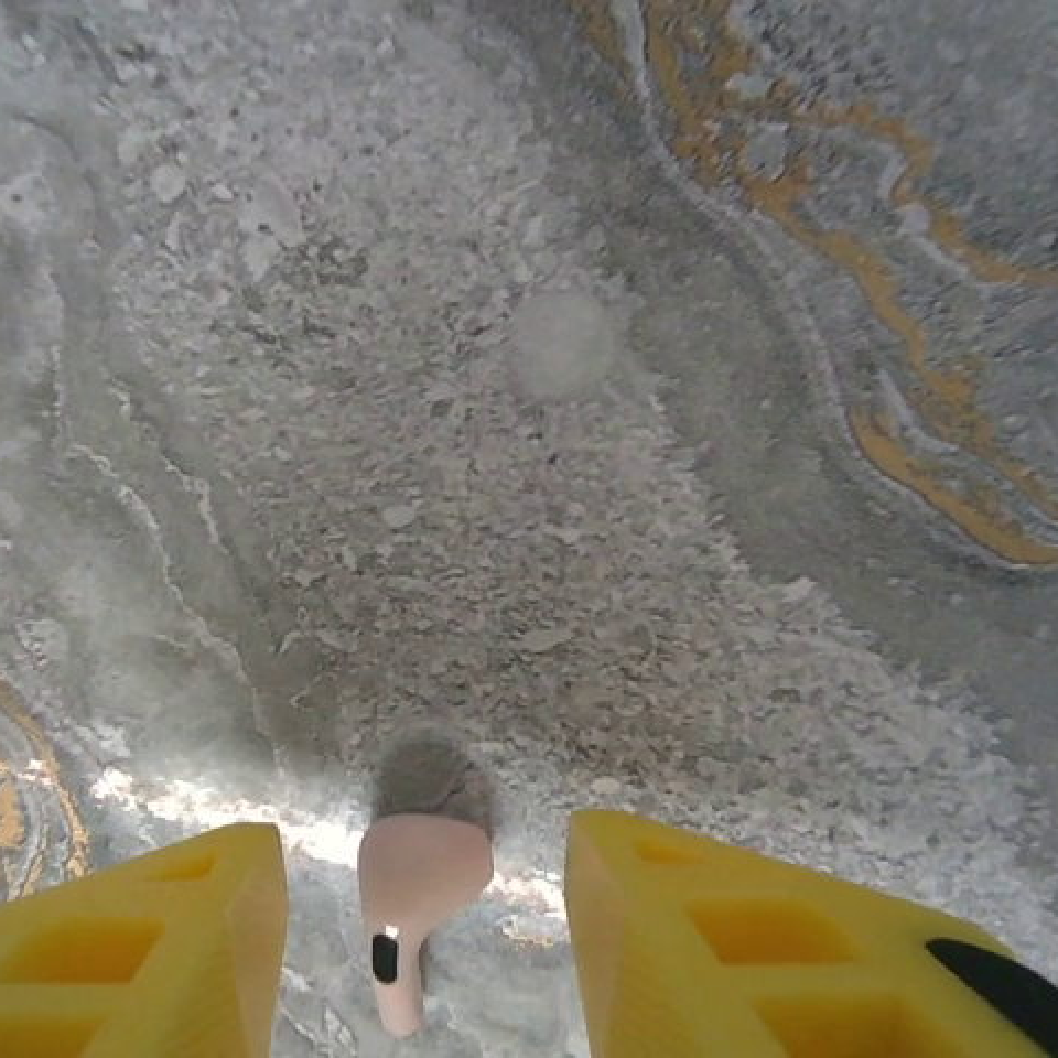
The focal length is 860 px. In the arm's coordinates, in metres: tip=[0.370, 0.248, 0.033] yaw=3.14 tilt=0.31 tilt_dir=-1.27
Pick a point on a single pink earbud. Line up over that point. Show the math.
Single pink earbud: pixel (424, 867)
Where the gripper would land: (434, 800)
Error right in the picture ≈ -0.001 m
Error up in the picture ≈ -0.007 m
Picture right, in the arm's axes = (cos(yaw), sin(yaw)) = (cos(3.14), sin(3.14)) = (-1.000, 0.002)
Picture up, in the arm's axes = (-sin(yaw), cos(yaw)) = (-0.002, -1.000)
Move = error right * picture right + error up * picture up = -0.001 * (-1.000, 0.002) + (-0.007) * (-0.002, -1.000) = (0.001, 0.007) m
Goal = tip + move = (0.370, 0.248) + (0.001, 0.007) = (0.371, 0.255) m
Length of the move = sqrt(0.001^2 + 0.007^2) = 0.007 m
Already lined up (within 0.02 m)? 0.007 < 0.02, so yes
